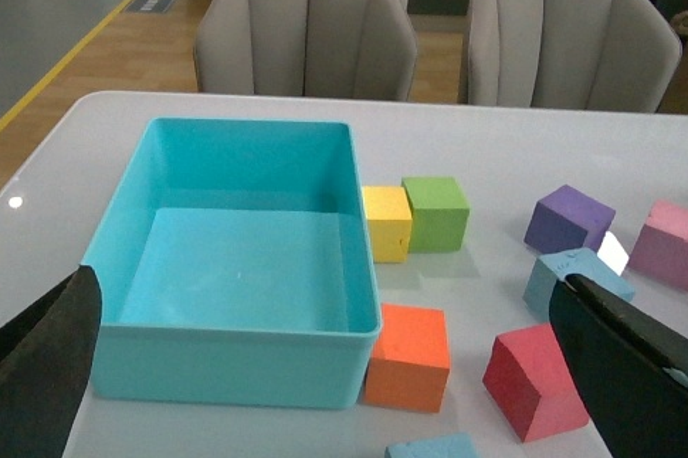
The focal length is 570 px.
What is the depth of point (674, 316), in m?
0.544
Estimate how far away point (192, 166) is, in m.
0.698
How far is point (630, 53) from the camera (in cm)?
104.1
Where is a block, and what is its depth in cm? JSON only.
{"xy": [528, 379], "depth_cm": 41.1}
